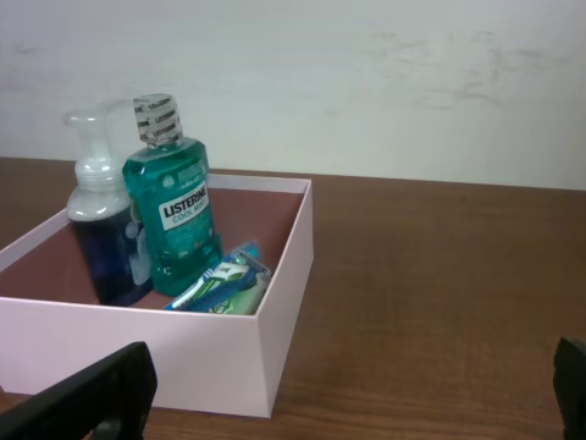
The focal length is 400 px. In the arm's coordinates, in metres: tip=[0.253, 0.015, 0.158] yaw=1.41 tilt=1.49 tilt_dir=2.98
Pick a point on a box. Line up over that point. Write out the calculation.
Box: pixel (39, 328)
Spot straight below the gripper: below the image
Gap right in the image ≈ -0.183 m
Gap up in the image ≈ 0.107 m
Image right, in the arm's axes = (cos(yaw), sin(yaw)) = (cos(1.41), sin(1.41)) = (0.160, 0.987)
Image up, in the arm's axes = (-sin(yaw), cos(yaw)) = (-0.987, 0.160)
Move = gap right * image right + gap up * image up = -0.183 * (0.160, 0.987) + 0.107 * (-0.987, 0.160) = (-0.135, -0.164) m
New position = tip + move = (0.253, 0.015) + (-0.135, -0.164) = (0.118, -0.149) m
Distance to move = sqrt((-0.135)^2 + (-0.164)^2) = 0.212 m
Already lined up (within 0.02 m)? 0.212 >= 0.02, so no
